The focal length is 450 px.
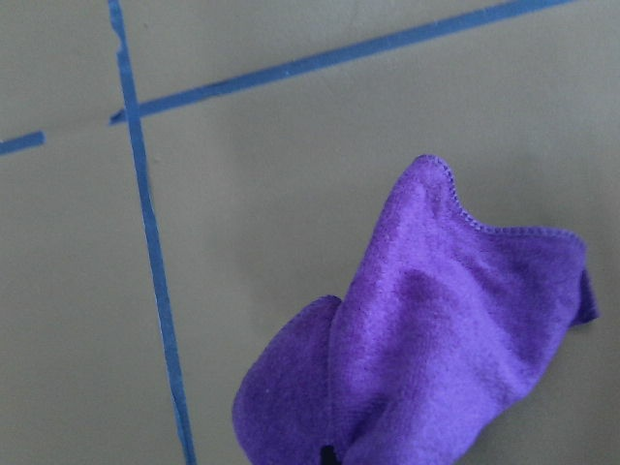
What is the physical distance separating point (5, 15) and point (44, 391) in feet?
0.93

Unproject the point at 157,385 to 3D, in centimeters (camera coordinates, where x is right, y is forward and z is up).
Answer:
(-10.5, 30.6, -10.5)

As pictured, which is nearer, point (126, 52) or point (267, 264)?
point (267, 264)

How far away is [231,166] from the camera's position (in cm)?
30.2

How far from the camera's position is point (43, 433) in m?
0.32

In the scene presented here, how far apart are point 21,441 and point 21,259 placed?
132 mm

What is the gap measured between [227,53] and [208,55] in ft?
0.04

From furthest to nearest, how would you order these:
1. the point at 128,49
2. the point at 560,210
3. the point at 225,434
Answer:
the point at 128,49 → the point at 225,434 → the point at 560,210

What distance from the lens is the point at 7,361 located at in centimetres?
32.8

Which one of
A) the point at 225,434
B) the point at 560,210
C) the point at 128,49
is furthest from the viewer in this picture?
the point at 128,49

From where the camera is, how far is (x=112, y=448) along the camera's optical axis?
31.0 cm

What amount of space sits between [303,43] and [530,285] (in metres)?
0.20

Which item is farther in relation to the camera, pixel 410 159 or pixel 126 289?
pixel 126 289

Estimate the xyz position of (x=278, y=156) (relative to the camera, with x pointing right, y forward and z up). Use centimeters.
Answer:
(-2.2, 29.6, 4.9)

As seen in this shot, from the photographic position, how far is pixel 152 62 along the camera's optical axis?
314mm

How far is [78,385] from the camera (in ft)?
1.04

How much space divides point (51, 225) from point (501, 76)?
32.1cm

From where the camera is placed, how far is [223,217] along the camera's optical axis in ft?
0.99

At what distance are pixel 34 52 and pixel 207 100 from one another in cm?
14.4

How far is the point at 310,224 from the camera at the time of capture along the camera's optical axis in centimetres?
29.1

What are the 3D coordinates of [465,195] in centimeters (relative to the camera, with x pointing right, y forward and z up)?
(9.4, 27.4, 2.2)

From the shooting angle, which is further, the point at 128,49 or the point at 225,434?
the point at 128,49

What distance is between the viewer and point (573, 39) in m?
0.27
